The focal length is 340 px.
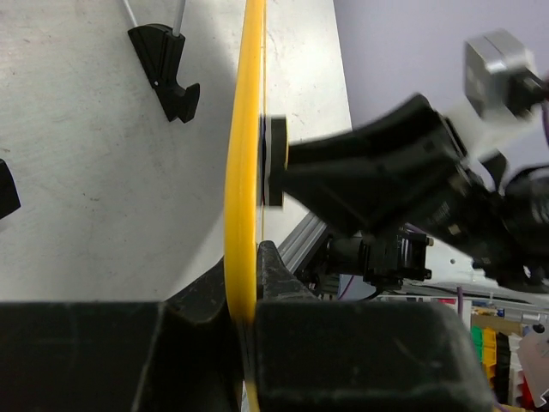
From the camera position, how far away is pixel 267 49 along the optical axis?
40.7cm

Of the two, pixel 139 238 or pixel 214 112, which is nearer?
pixel 139 238

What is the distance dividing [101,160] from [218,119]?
0.133 m

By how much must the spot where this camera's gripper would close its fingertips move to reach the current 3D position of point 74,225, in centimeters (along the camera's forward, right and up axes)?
(6.4, -11.9, 0.7)

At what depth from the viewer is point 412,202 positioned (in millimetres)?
231

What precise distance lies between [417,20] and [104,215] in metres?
0.617

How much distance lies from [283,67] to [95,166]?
299 millimetres

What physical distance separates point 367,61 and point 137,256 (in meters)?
0.591

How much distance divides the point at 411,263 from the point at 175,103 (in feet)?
1.206

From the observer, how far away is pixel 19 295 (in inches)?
7.40

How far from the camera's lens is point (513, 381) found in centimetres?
218.4

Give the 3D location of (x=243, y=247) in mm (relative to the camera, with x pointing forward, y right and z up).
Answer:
(64, -5, -7)

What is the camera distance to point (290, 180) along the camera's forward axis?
246mm

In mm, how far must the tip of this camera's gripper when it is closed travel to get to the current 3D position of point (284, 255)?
295

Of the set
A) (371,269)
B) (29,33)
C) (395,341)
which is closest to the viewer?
(395,341)

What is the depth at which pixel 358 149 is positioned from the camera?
0.263 meters

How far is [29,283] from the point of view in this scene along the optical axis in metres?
0.192

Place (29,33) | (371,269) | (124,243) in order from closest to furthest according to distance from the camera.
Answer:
(29,33) < (124,243) < (371,269)

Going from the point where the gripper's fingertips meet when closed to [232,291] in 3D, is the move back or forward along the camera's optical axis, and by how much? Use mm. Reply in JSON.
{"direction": "back", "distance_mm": 83}

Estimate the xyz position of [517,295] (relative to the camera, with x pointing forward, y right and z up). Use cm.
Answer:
(67.2, 50.4, -17.4)

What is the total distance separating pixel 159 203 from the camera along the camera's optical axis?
0.271 m

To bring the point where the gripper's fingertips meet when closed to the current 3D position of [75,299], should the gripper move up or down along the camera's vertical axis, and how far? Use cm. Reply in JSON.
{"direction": "down", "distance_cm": 4.1}

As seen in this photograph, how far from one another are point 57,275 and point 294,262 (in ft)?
0.995

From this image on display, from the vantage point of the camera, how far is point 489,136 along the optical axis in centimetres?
20.9

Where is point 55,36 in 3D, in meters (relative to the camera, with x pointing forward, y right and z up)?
(0.203, -0.129, 0.105)

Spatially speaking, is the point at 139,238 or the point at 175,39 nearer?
the point at 175,39

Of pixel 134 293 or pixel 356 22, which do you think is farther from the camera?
pixel 356 22
